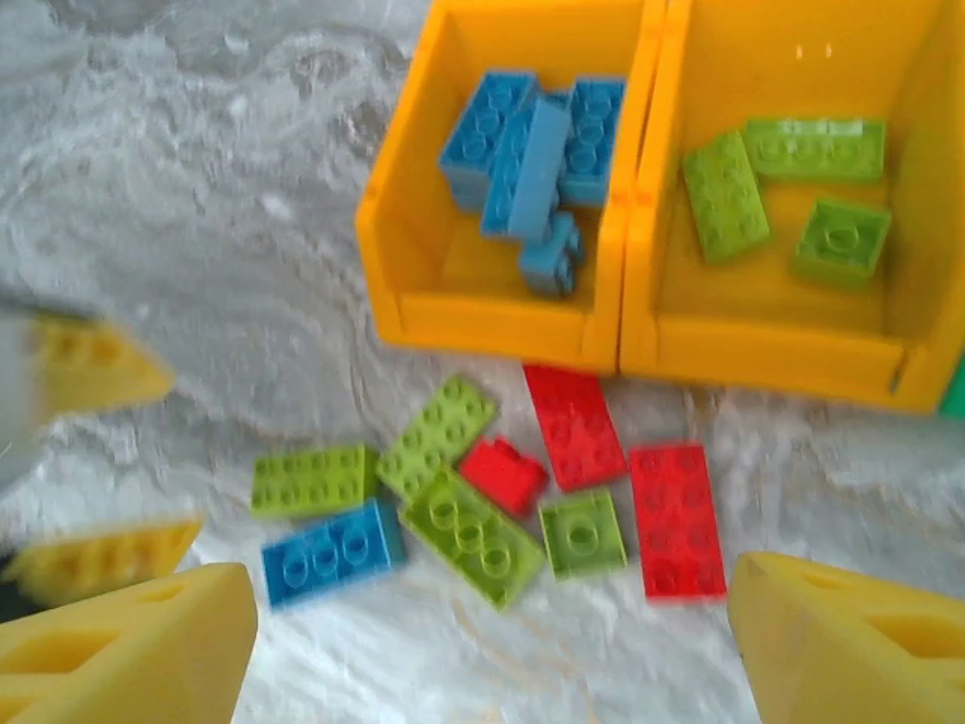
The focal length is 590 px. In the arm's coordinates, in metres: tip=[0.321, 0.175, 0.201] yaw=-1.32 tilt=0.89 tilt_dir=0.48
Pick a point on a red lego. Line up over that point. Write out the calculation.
Red lego: at (668, 474)
Going straight down, the gripper lands at: (607, 605)
Gap right in the image: about 0.033 m
Gap up in the image: about 0.051 m
Image right, in the arm's axes = (cos(yaw), sin(yaw)) = (cos(-1.32), sin(-1.32)) = (0.248, -0.969)
Image up, in the arm's axes = (-sin(yaw), cos(yaw)) = (0.969, 0.248)
Move = gap right * image right + gap up * image up = 0.033 * (0.248, -0.969) + 0.051 * (0.969, 0.248) = (0.058, -0.019) m
New position = tip + move = (0.321, 0.175) + (0.058, -0.019) = (0.379, 0.156) m
Length of the move = sqrt(0.058^2 + (-0.019)^2) = 0.061 m
Lined up before moving (within 0.02 m)? 0.061 >= 0.02, so no
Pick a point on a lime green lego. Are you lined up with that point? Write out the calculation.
Lime green lego: at (490, 551)
Going straight down, the gripper lands at: (607, 605)
Gap right in the image: about -0.047 m
Gap up in the image: about 0.023 m
Image right, in the arm's axes = (cos(yaw), sin(yaw)) = (cos(-1.32), sin(-1.32)) = (0.248, -0.969)
Image up, in the arm's axes = (-sin(yaw), cos(yaw)) = (0.969, 0.248)
Move = gap right * image right + gap up * image up = -0.047 * (0.248, -0.969) + 0.023 * (0.969, 0.248) = (0.011, 0.051) m
New position = tip + move = (0.321, 0.175) + (0.011, 0.051) = (0.332, 0.226) m
Length of the move = sqrt(0.011^2 + 0.051^2) = 0.052 m
Lined up (within 0.02 m)? 0.052 >= 0.02, so no
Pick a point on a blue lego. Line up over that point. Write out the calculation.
Blue lego: at (353, 546)
Going straight down, the gripper lands at: (607, 605)
Gap right in the image: about -0.114 m
Gap up in the image: about 0.028 m
Image right, in the arm's axes = (cos(yaw), sin(yaw)) = (cos(-1.32), sin(-1.32)) = (0.248, -0.969)
Image up, in the arm's axes = (-sin(yaw), cos(yaw)) = (0.969, 0.248)
Move = gap right * image right + gap up * image up = -0.114 * (0.248, -0.969) + 0.028 * (0.969, 0.248) = (-0.001, 0.117) m
New position = tip + move = (0.321, 0.175) + (-0.001, 0.117) = (0.320, 0.292) m
Length of the move = sqrt((-0.001)^2 + 0.117^2) = 0.117 m
Lined up before moving (within 0.02 m)? 0.117 >= 0.02, so no
